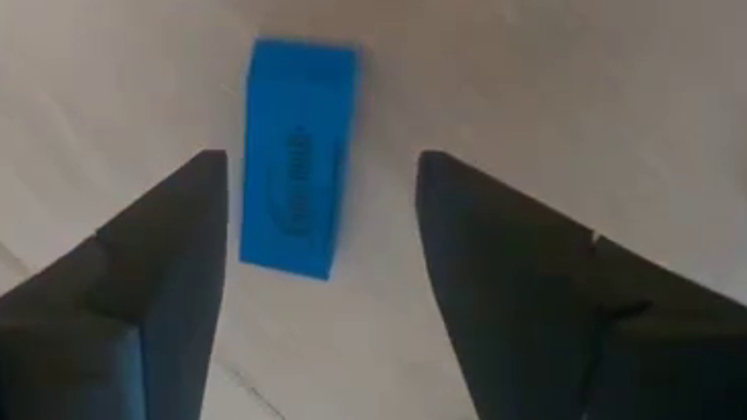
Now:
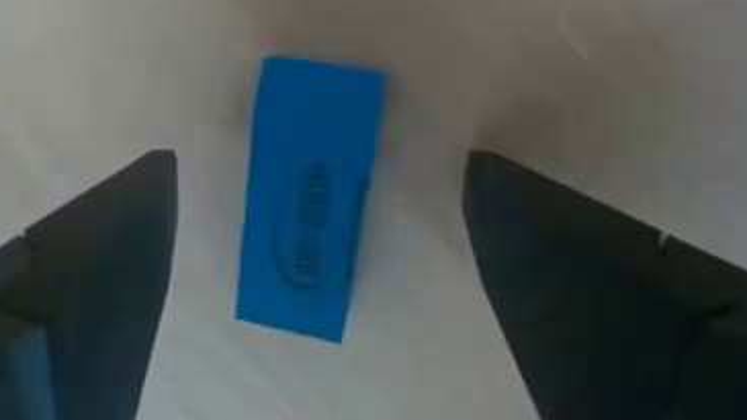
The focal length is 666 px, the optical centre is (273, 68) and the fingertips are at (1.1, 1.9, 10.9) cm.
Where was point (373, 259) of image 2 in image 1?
[352, 209]
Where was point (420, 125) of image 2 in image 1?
[388, 92]
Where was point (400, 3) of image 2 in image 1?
out of view
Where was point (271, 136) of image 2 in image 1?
[263, 108]
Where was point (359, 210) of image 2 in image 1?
[338, 168]
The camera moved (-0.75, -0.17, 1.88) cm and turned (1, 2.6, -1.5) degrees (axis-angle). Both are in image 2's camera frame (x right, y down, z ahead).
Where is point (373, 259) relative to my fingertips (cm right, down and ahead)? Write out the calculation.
In image 1: (352, 209)
Lens distortion: small
Corrected for the turn = (352, 209) rotated by (-1, -2.6, 1.5) degrees = (318, 222)
Disparity in x = 318 − 373 = -55 px
Pixels from centre = 318 − 273 = 45 px
Depth = (focal length × move right − pixels from centre × move ahead) / disparity = (666 × (-0.75) − 45 × 1.88) / (-55) = (-499.5 − 84.6) / (-55) = -584.1 / (-55) = 10.6 cm
Right of the camera = (x − centre x) × depth / focal length = (373 − 273) × 10.6 / 666 = 1.6 cm
Down from the camera = (y − centre y) × depth / focal length = (259 − 68) × 10.6 / 666 = 3.0 cm
Offset = (right, down, depth) − fingertips = (1.6, 3.0, 10.6) − (1.1, 1.9, 10.9) = (0.5, 1.1, -0.3) cm
Between the fingers? maybe
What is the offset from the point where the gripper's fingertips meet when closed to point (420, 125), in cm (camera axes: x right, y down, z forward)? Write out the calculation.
In image 1: (388, 92)
Lens distortion: small
Corrected for the turn = (388, 92) rotated by (-1, -2.6, 1.5) degrees = (356, 106)
Disparity in x = 356 − 420 = -64 px
Pixels from centre = 356 − 273 = 83 px
Depth = (focal length × move right − pixels from centre × move ahead) / disparity = (666 × (-0.75) − 83 × 1.88) / (-64) = (-499.5 − 156.04) / (-64) = -655.54 / (-64) = 10.2 cm
Right of the camera = (x − centre x) × depth / focal length = (420 − 273) × 10.2 / 666 = 2.3 cm
Down from the camera = (y − centre y) × depth / focal length = (125 − 68) × 10.2 / 666 = 0.9 cm
Offset = (right, down, depth) − fingertips = (2.3, 0.9, 10.2) − (1.1, 1.9, 10.9) = (1.2, -1.0, -0.7) cm
Between the fingers? maybe
